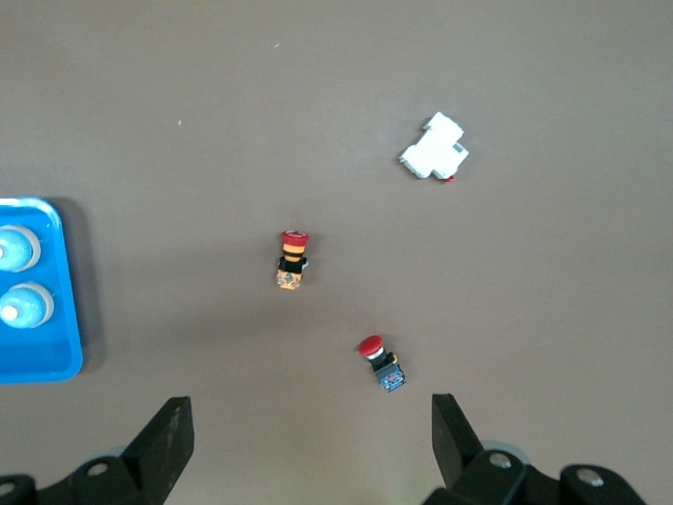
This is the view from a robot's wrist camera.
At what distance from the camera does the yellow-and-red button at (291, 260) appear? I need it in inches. 22.1
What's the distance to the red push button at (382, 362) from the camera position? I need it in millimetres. 591
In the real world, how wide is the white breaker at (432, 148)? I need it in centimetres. 8.3
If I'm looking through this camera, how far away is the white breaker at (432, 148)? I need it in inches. 20.9
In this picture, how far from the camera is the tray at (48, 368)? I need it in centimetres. 59.2
